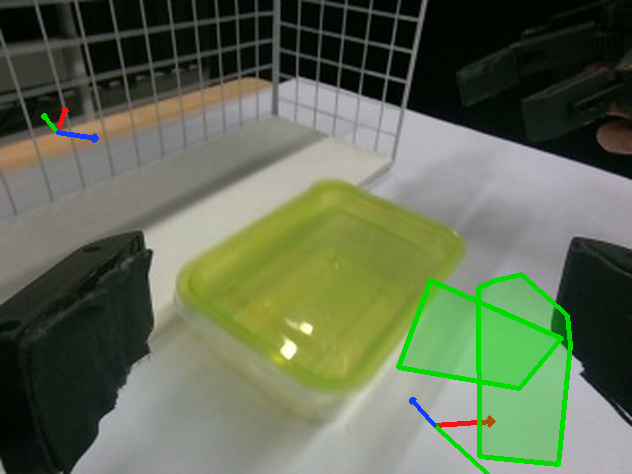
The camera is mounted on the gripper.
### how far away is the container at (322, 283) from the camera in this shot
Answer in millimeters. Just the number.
292

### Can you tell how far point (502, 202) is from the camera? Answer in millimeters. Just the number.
408

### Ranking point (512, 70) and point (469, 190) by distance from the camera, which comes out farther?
point (469, 190)

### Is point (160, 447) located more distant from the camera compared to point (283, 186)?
No

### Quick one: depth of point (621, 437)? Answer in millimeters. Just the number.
222

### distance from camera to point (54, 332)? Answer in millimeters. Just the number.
60

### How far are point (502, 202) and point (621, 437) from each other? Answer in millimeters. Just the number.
232

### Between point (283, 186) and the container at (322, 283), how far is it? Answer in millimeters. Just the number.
110

